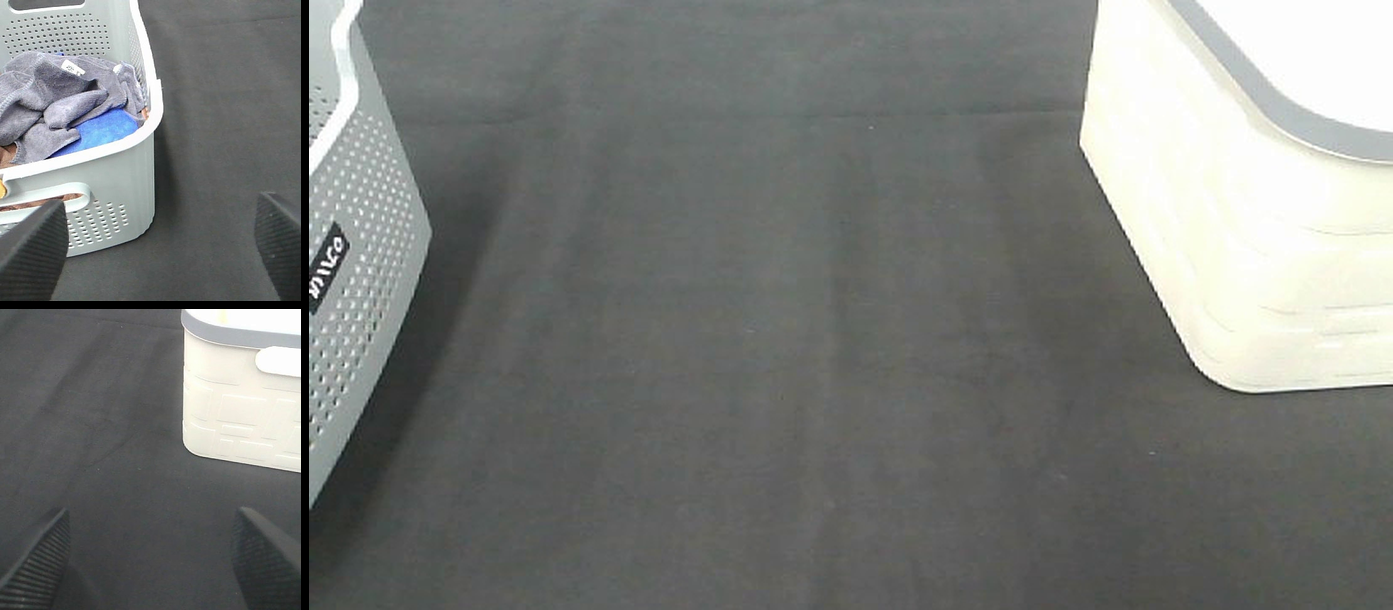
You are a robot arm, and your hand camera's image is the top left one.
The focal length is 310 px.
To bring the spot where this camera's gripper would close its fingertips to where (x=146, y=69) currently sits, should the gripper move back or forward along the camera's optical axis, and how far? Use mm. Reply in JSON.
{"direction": "forward", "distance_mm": 211}

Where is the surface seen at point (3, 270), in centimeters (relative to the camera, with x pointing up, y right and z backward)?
(-2.8, -3.5, -7.7)

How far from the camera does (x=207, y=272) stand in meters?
0.35

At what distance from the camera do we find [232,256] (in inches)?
14.09

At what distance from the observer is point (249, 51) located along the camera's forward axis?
0.61 m

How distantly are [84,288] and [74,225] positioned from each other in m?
0.09

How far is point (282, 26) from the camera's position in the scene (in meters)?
0.67

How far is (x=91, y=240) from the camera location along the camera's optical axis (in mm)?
337

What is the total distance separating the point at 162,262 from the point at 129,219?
0.07 m

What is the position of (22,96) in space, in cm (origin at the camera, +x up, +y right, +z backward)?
(6.7, -15.7, -38.4)

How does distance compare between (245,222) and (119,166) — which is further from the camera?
(245,222)

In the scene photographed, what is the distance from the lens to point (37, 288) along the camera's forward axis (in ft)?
0.32

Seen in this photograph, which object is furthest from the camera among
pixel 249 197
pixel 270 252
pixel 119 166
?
pixel 249 197

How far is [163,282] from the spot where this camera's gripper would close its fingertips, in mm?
251

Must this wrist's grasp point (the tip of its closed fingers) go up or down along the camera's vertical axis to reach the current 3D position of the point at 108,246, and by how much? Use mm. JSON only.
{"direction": "down", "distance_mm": 83}

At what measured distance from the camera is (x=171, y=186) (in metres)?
0.42

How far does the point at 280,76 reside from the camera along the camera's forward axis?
0.56 metres

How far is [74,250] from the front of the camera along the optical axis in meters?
0.35

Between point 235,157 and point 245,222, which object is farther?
point 235,157

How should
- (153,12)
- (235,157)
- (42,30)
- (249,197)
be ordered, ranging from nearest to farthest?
(249,197) < (235,157) < (42,30) < (153,12)

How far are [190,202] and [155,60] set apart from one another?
0.32m

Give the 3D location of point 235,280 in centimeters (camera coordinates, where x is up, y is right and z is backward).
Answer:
(-14.0, 9.2, -34.2)

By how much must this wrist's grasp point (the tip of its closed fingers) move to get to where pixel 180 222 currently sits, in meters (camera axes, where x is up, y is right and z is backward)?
(-0.062, 0.034, -0.265)

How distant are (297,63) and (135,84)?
1.090 feet

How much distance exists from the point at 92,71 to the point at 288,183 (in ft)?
1.10

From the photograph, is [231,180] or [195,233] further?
[231,180]

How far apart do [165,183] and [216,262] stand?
118 millimetres
